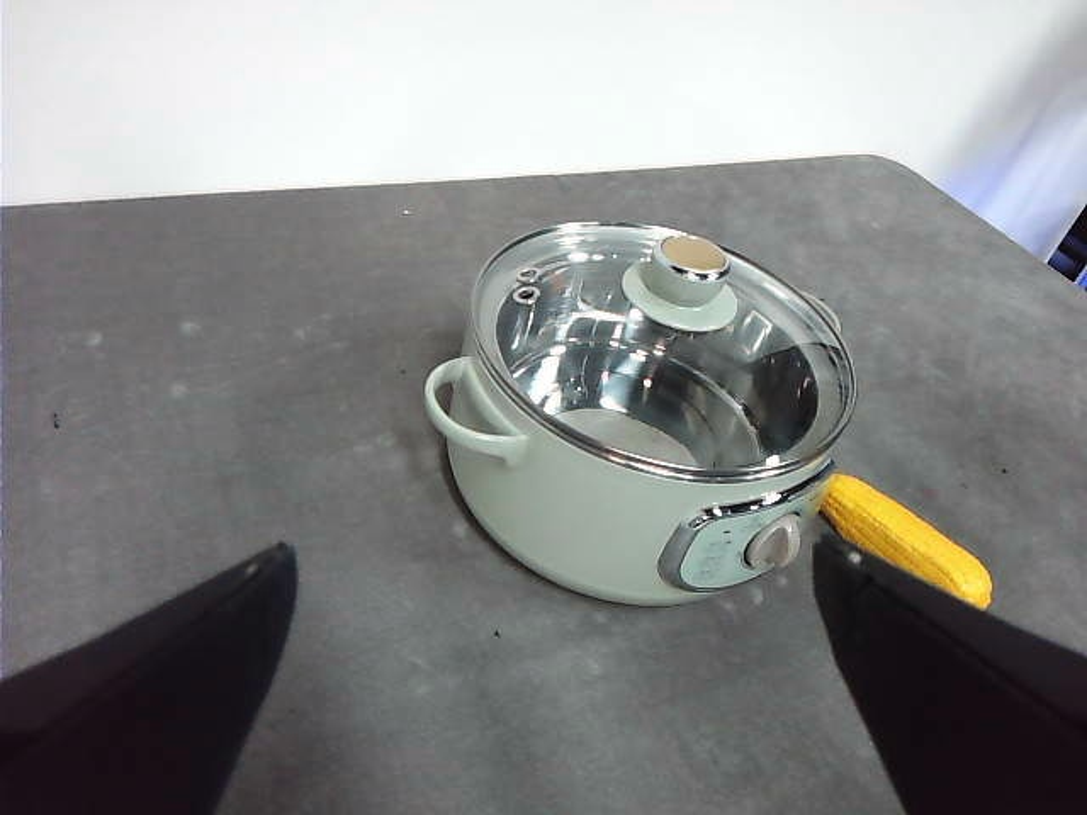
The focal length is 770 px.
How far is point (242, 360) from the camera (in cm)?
58.5
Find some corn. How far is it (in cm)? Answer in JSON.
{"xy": [870, 518], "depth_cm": 53.9}
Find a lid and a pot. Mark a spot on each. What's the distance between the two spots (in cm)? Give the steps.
Lid: at (744, 386), depth ≈ 55.5 cm
Pot: at (654, 394), depth ≈ 58.6 cm
Difference in the image plane ≈ 6.1 cm
Depth difference = 58.6 - 55.5 = 3.1 cm
Straight-line distance = √(difference in the image plane² + depth difference²) = √(6.1² + 3.1²) = 6.8 cm
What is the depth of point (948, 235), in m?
0.971
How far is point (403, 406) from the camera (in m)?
0.581
